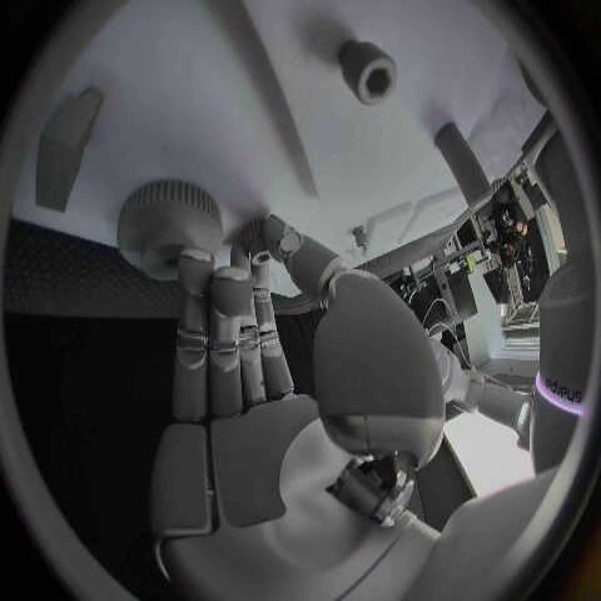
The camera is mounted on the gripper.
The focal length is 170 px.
Which is the more distant of the spot at pixel (412, 178) and the spot at pixel (298, 164)? -> Ranking the spot at pixel (412, 178) and the spot at pixel (298, 164) by depth, the farther comes out as the spot at pixel (412, 178).
Which is the more distant of the spot at pixel (276, 207) and the spot at pixel (348, 243)? -> Ranking the spot at pixel (276, 207) and the spot at pixel (348, 243) by depth, the farther comes out as the spot at pixel (348, 243).
Which is the more distant of the spot at pixel (172, 227) and the spot at pixel (396, 219)? -> Ranking the spot at pixel (172, 227) and the spot at pixel (396, 219) by depth, the farther comes out as the spot at pixel (396, 219).
What's the range from the camera to the spot at pixel (366, 152)? -> From the viewpoint of this photo, the spot at pixel (366, 152) is 7.2 centimetres away.
